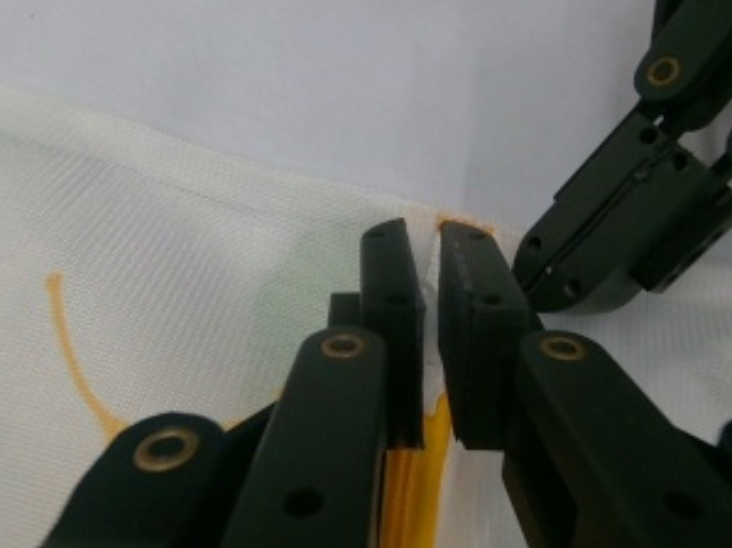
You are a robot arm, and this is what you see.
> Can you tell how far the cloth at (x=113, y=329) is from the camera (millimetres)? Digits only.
109
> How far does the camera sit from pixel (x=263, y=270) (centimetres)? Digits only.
11.5
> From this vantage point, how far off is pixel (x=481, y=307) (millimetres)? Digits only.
71
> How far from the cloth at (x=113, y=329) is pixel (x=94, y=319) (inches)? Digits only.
0.2
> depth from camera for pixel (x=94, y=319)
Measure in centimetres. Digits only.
10.9
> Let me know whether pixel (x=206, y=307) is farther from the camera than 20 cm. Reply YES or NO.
NO
